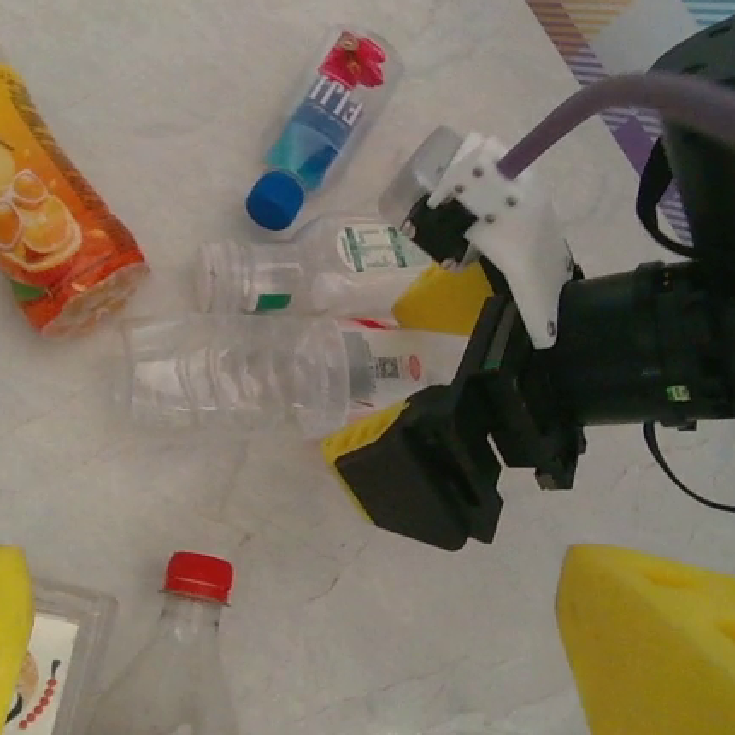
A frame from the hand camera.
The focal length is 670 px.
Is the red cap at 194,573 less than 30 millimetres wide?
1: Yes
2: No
1
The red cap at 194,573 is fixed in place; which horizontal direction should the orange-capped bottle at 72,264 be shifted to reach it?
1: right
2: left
1
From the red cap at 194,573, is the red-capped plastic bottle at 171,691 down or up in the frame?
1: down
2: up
1
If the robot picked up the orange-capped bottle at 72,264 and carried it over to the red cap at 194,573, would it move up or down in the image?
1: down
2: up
1
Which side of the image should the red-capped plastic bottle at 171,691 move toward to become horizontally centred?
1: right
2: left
1
